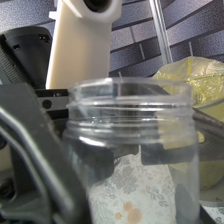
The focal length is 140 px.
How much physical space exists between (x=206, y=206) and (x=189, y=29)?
1.998ft

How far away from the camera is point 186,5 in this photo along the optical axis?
1.823ft

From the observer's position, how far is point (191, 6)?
53.6 cm

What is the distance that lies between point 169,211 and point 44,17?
722mm

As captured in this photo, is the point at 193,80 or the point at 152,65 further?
the point at 152,65

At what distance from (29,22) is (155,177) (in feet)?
2.355

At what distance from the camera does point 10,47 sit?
0.540 ft

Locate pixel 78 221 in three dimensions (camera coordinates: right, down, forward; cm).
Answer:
(-0.9, 2.8, 4.2)

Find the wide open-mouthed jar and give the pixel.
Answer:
(130, 107)

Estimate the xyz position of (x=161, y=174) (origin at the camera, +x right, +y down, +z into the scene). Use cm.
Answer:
(1.7, 2.0, 4.8)

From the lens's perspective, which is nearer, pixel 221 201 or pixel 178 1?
pixel 221 201

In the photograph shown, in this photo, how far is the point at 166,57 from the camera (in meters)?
0.746

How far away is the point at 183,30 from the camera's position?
0.609 meters

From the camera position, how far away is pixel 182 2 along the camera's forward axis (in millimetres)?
566

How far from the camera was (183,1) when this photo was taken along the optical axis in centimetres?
55.9

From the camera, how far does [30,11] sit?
1.919 feet

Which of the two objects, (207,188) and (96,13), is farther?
(207,188)

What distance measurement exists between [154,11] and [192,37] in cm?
24.5
